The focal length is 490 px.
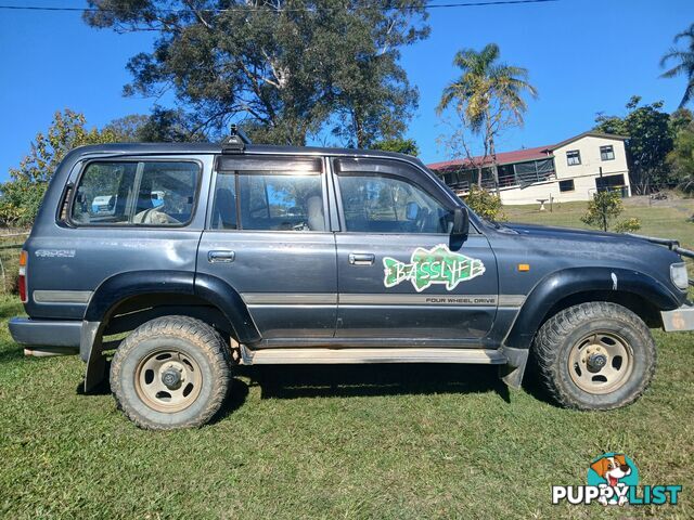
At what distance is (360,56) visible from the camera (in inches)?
738

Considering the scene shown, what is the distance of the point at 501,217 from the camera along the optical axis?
51.0 feet

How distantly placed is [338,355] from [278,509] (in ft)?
3.91

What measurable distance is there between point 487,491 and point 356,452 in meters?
0.87

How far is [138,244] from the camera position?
354 cm

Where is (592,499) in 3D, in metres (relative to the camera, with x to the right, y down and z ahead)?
(1.39, 1.36, 2.79)

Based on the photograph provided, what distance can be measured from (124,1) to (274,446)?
72.0ft

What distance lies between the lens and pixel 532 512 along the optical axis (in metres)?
2.65

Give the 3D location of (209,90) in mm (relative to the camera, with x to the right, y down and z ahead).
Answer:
(-5415, -6699, 19422)

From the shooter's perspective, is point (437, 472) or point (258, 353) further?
point (258, 353)

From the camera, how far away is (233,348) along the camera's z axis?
3.96 m

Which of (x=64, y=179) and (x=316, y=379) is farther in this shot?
(x=316, y=379)

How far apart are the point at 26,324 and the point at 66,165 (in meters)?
1.21

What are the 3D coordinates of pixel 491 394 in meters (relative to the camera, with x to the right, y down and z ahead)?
(1.21, 1.13, 4.11)

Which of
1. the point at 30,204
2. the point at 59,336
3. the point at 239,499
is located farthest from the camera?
the point at 30,204

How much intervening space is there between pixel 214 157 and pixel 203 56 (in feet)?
59.2

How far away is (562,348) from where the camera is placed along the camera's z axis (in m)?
3.69

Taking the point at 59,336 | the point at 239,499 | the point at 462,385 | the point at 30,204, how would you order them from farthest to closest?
the point at 30,204 → the point at 462,385 → the point at 59,336 → the point at 239,499

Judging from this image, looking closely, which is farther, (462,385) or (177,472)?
(462,385)

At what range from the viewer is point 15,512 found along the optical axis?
8.84 ft

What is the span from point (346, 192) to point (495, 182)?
3353cm

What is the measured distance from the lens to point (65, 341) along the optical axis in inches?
139

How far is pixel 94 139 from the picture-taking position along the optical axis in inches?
855
